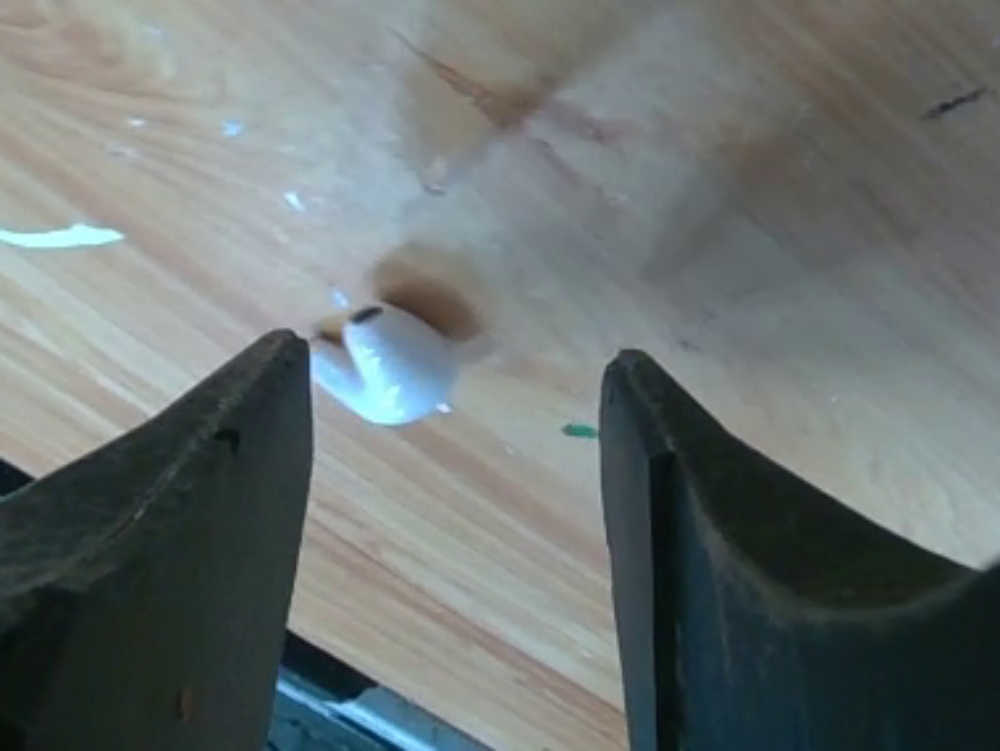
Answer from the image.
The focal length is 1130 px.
**narrower than 3.2 cm, the white earbud? Return a boolean.**
true

**what depth is the white earbud at**
16.9 cm

